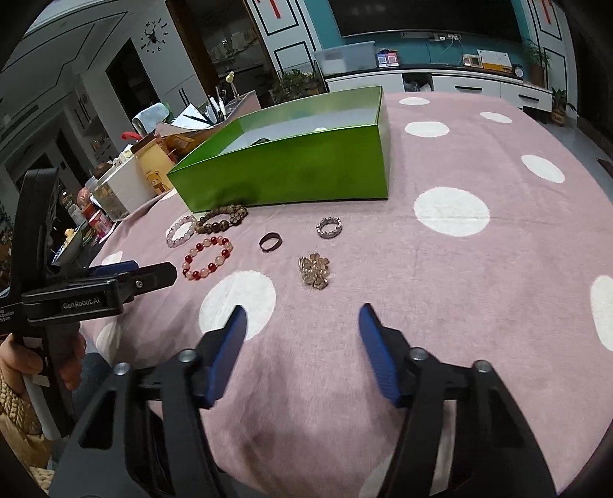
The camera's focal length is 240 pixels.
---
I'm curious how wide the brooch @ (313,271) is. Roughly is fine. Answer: 2cm.
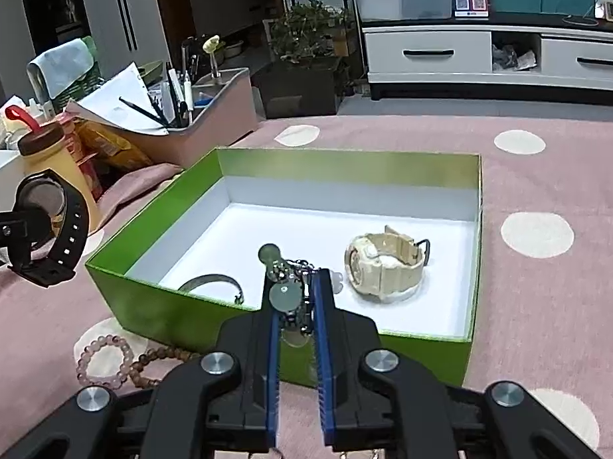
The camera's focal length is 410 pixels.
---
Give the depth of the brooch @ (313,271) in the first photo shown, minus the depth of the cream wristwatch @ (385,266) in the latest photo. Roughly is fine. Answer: -12cm.
